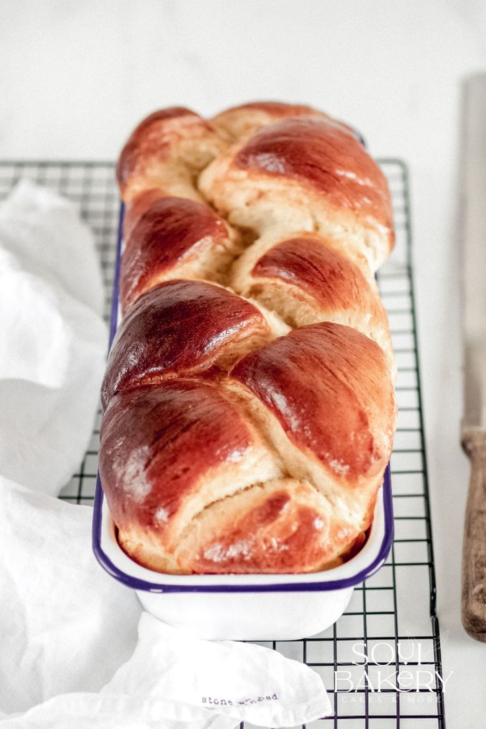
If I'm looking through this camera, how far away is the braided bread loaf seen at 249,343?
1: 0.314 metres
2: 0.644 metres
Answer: 2
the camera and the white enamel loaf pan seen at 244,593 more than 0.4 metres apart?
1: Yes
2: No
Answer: 1
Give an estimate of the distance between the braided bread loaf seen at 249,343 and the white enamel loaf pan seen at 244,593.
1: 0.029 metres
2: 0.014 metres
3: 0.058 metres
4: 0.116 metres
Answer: 4
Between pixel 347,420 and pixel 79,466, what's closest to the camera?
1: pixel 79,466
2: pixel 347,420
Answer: 2
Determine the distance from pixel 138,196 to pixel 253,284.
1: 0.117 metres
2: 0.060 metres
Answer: 1
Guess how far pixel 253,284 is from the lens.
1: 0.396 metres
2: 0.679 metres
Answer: 2
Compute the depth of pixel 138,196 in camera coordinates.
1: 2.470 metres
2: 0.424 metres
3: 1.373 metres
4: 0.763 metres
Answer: 4
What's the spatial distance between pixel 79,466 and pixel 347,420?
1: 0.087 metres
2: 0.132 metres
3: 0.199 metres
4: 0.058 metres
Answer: 3
